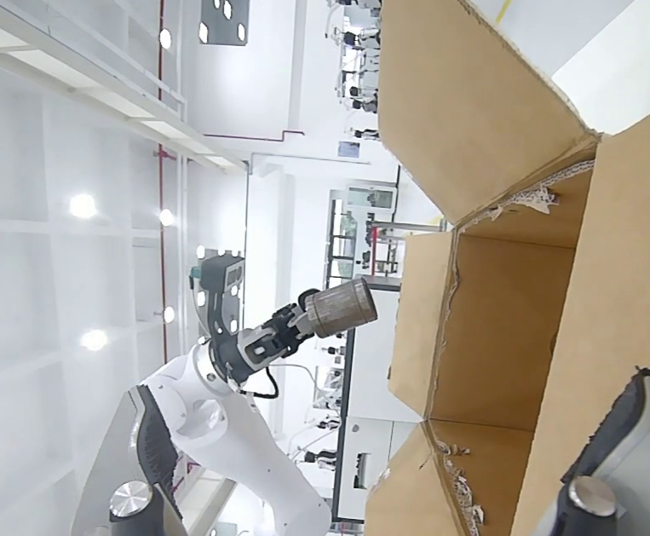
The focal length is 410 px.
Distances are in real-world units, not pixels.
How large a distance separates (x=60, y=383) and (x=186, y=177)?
282.4 centimetres

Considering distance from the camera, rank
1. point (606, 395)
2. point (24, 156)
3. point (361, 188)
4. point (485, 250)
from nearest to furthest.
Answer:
point (606, 395) → point (485, 250) → point (24, 156) → point (361, 188)

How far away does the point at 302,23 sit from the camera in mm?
5111

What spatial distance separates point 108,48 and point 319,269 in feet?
10.167

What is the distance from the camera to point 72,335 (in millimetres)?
4258

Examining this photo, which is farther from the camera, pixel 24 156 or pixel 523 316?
pixel 24 156

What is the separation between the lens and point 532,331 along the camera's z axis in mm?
457

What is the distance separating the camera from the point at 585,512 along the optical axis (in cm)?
6.2

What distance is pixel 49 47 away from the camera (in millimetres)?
3473

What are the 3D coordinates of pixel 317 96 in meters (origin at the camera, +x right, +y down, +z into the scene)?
(-0.090, -1.908, 5.193)

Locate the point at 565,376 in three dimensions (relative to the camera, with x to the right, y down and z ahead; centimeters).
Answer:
(8.3, 3.8, 13.3)

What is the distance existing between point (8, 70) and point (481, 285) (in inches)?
170.22

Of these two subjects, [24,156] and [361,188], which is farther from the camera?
[361,188]

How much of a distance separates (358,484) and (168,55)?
5.475m

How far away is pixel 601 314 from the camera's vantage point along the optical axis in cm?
13.0

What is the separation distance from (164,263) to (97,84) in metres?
2.289

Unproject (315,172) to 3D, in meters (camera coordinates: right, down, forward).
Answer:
(-0.117, -1.064, 5.315)

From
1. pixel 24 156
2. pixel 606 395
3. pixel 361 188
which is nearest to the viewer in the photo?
pixel 606 395

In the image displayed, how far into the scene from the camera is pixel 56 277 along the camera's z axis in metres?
4.121

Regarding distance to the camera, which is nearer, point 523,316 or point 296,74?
point 523,316

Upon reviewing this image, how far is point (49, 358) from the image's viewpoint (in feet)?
12.998

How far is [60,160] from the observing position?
417.4cm

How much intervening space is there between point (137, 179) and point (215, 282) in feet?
16.932
